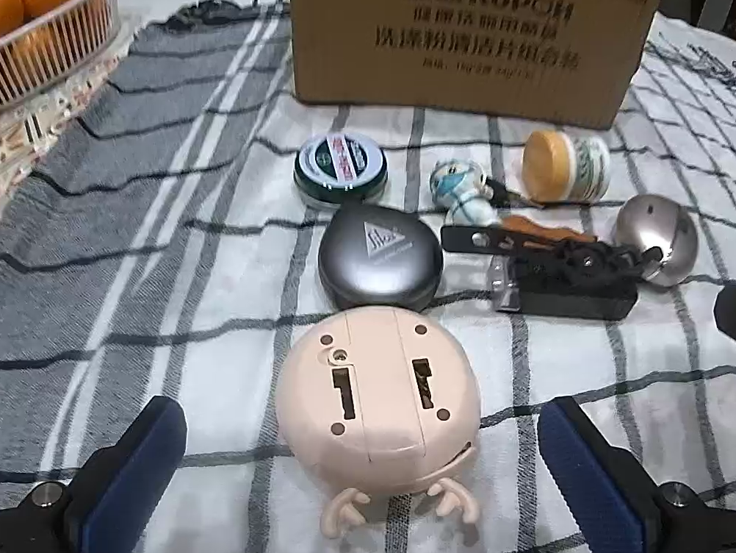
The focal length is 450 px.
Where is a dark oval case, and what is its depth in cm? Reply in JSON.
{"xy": [379, 255], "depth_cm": 18.2}
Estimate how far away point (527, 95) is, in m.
0.27
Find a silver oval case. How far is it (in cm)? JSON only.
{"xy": [658, 237], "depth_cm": 19.3}
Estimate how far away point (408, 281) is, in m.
0.18
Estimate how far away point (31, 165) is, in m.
0.27
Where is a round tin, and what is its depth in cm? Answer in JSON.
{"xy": [339, 162], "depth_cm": 22.8}
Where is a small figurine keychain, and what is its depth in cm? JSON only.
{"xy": [457, 194], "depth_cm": 21.4}
